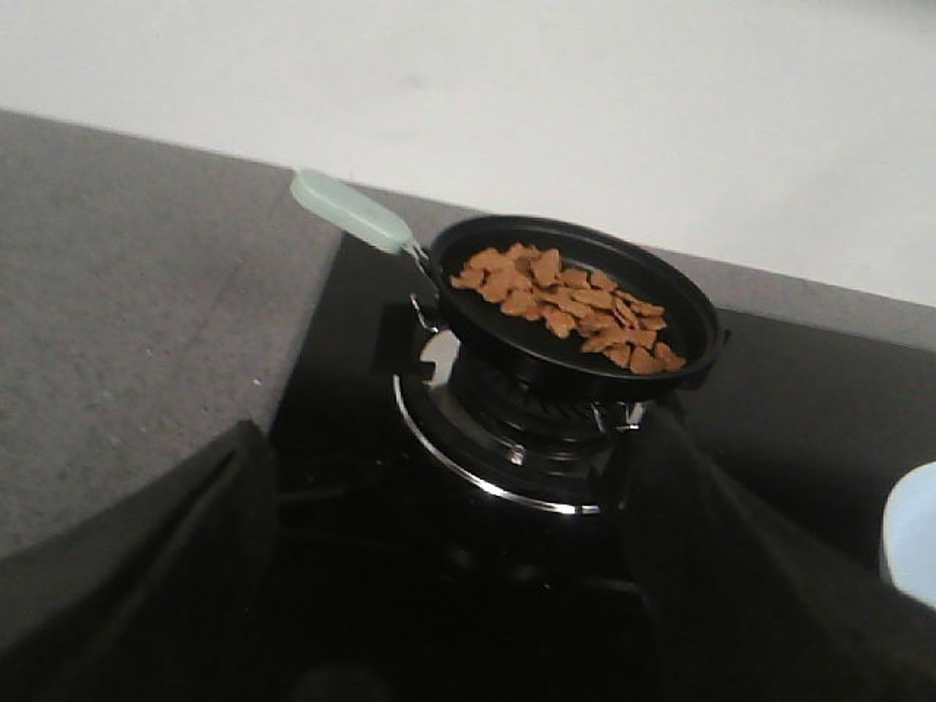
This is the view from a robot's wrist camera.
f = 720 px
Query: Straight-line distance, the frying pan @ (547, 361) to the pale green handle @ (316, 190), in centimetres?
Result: ~13.9 centimetres
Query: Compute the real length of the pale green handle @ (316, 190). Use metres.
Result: ~0.067 metres
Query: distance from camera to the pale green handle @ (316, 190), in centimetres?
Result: ~34.8 centimetres
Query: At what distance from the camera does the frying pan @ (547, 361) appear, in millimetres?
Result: ~325 millimetres
